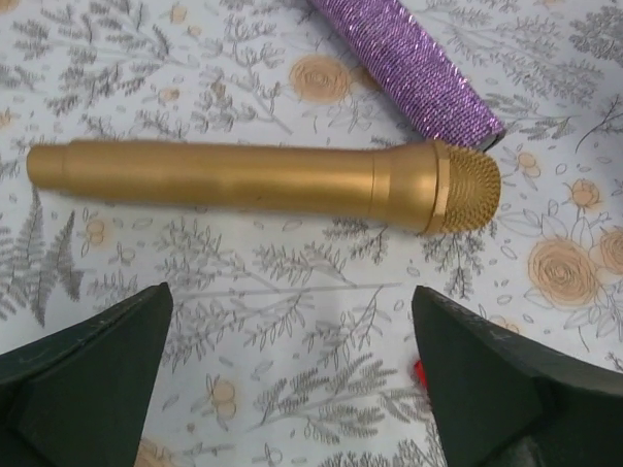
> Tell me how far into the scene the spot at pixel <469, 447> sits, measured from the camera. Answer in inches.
The spot at pixel <469, 447> sits about 4.0 in away.
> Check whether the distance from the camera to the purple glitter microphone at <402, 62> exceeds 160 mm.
yes
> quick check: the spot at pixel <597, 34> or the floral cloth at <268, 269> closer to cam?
The floral cloth at <268, 269> sits closer.
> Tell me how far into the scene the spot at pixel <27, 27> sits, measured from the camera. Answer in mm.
The camera is 281 mm from the spot at pixel <27, 27>.
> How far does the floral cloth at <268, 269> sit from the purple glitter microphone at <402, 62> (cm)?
I get 13.9 cm.
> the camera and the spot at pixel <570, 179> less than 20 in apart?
yes
